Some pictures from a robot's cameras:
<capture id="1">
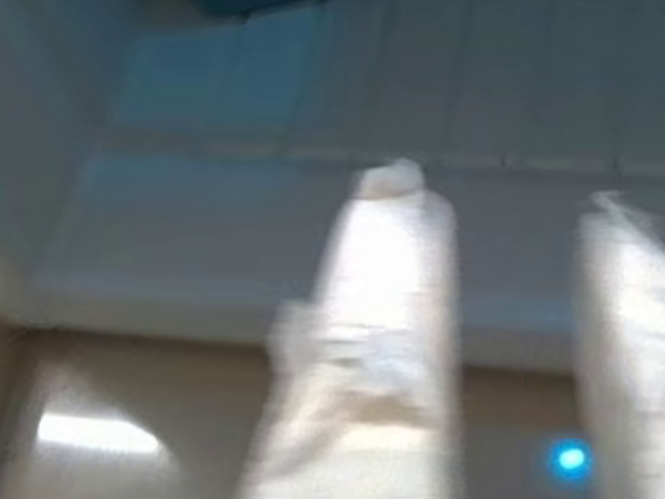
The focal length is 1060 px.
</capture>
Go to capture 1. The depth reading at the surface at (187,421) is 41.7 cm.
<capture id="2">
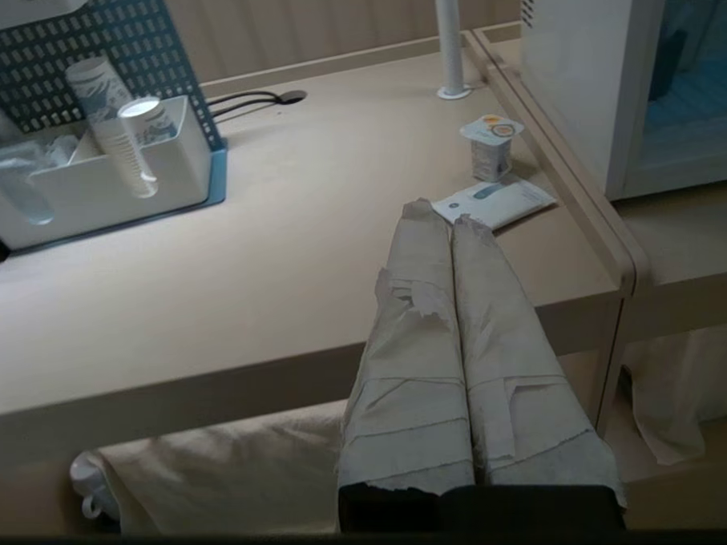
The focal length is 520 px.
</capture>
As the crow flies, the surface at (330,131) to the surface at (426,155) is 18.6 cm.
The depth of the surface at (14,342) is 61.2 cm.
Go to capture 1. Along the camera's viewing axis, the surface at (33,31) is 38.0 cm out.
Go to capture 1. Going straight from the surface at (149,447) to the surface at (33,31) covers 15.8 cm.
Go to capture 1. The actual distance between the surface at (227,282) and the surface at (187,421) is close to 6.7 cm.
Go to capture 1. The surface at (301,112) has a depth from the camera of 40.8 cm.
